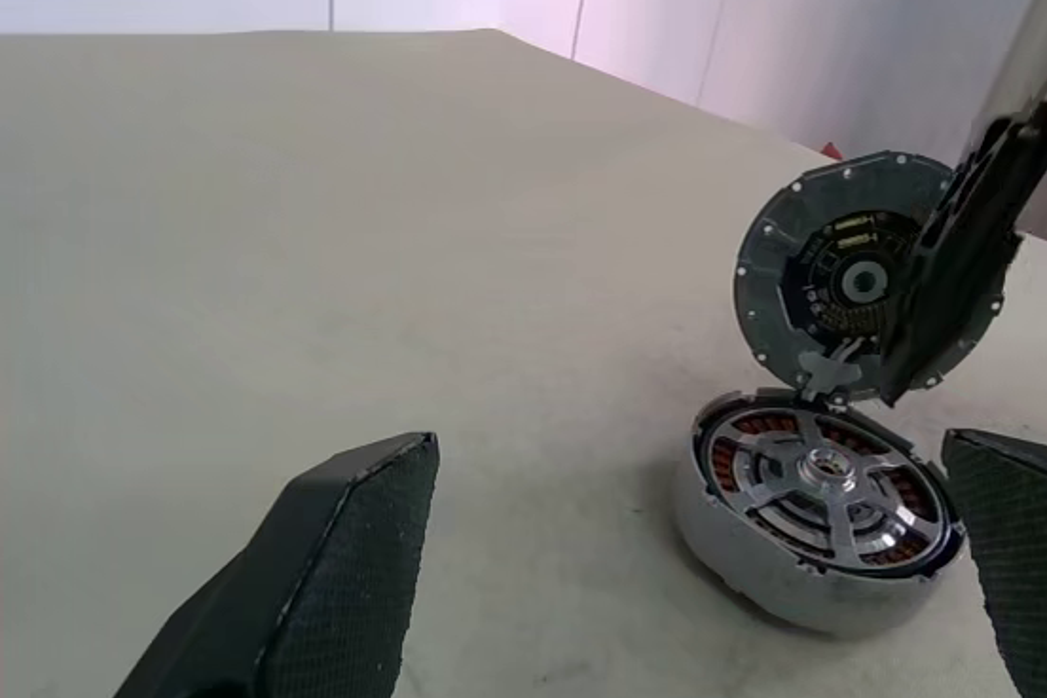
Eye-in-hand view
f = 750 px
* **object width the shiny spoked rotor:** 8 cm
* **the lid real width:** 5 cm
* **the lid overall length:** 8 cm
